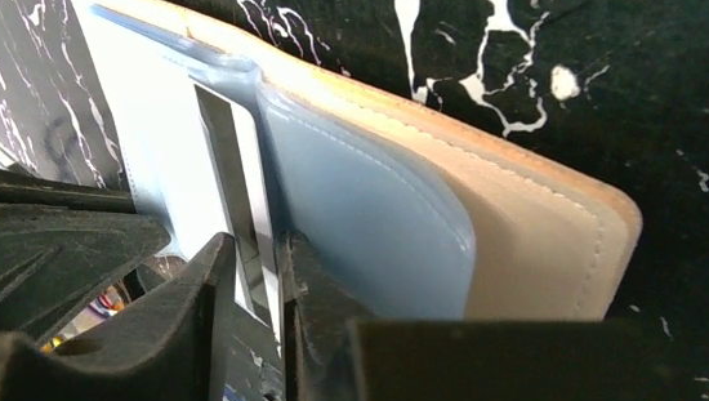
The camera is separated from the point at (128, 284) by 12.6 in.
The distance from the camera to the point at (204, 313) comes out to 3.6 in.
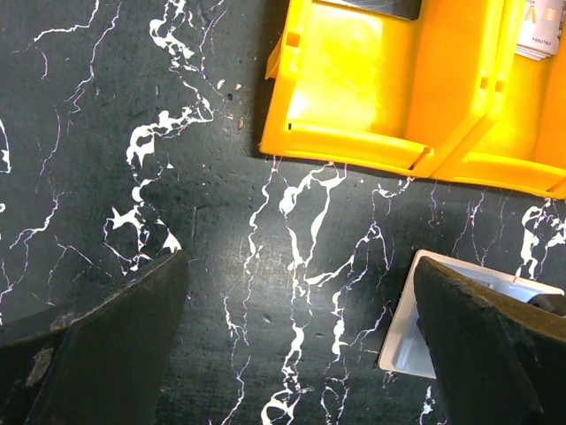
The camera is separated from the point at (54, 195) by 9.9 in.
The distance from the camera to the point at (87, 272) comes out to 10.3 in.
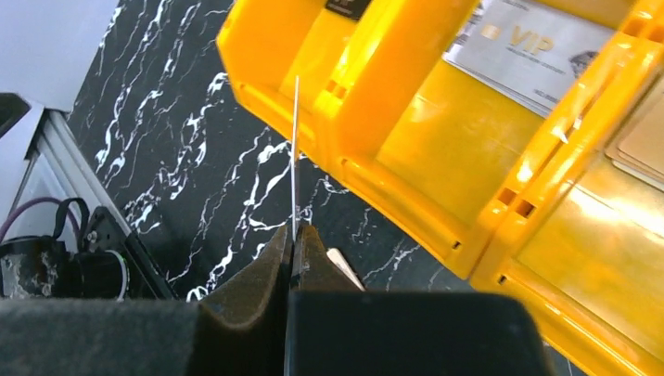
The camera is separated from the point at (576, 194) by 9.6 in.
The distance from the camera to the point at (509, 242) comes out to 7.6 in.
